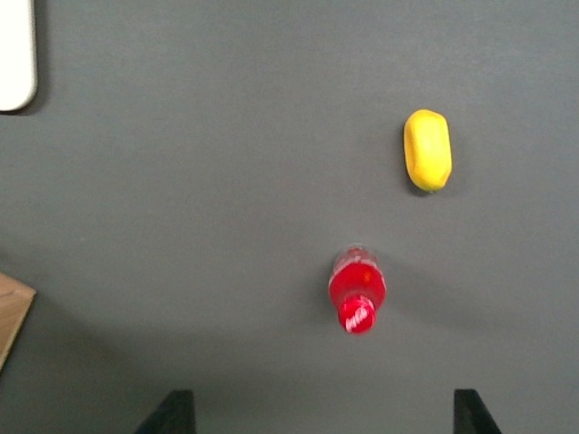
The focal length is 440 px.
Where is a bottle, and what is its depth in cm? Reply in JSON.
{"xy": [358, 289], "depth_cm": 34.8}
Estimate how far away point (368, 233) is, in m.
0.498
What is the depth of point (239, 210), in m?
0.495
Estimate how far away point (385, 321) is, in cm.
51.4
